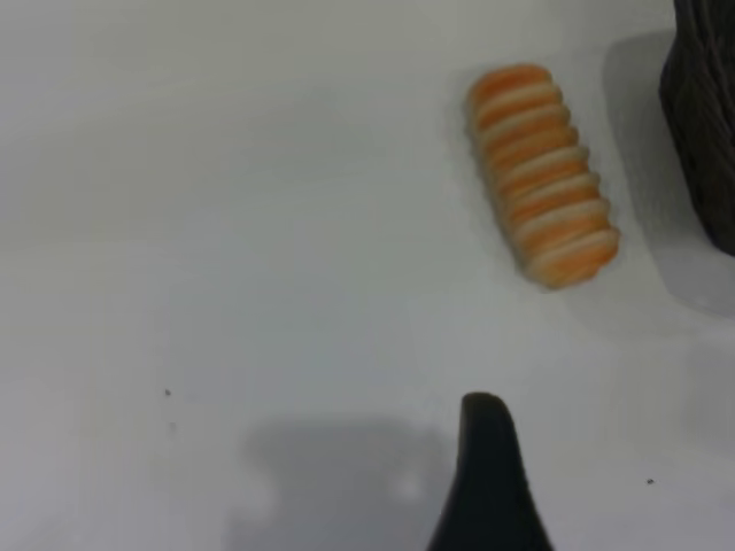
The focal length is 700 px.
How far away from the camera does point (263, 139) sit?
0.475 m

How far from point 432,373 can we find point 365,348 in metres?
0.045

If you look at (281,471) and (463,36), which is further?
(463,36)

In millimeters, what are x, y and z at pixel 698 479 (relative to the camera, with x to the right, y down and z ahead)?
(194, 118, 427)

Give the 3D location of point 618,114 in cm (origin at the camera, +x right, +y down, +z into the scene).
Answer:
(16.5, -11.6, 48.3)

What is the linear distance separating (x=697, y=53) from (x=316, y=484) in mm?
320

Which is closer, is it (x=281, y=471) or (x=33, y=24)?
(x=281, y=471)

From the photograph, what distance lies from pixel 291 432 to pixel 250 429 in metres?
0.025

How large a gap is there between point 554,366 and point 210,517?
0.746 ft

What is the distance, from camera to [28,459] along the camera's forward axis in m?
0.425

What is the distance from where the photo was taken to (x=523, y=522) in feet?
0.290

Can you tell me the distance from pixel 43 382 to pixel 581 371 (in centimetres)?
33.3

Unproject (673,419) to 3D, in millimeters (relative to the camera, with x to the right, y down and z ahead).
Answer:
(183, 83, 436)

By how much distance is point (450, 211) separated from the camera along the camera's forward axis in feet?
1.525

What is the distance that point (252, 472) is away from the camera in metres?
0.425

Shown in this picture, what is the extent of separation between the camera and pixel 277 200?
46.5cm

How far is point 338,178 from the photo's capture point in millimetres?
469

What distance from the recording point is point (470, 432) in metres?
0.112

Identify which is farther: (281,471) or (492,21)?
(492,21)

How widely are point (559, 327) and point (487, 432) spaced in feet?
1.155

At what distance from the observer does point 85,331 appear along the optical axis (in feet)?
1.454
